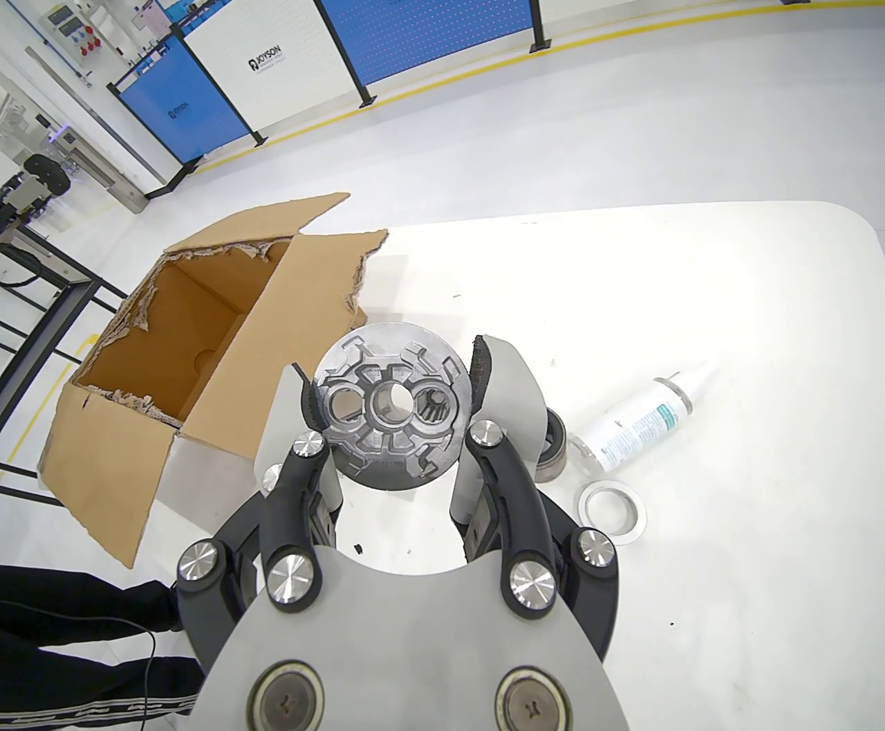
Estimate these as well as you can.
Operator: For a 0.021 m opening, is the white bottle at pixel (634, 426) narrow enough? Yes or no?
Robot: No
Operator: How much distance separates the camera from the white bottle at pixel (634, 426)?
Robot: Its depth is about 10.3 in.
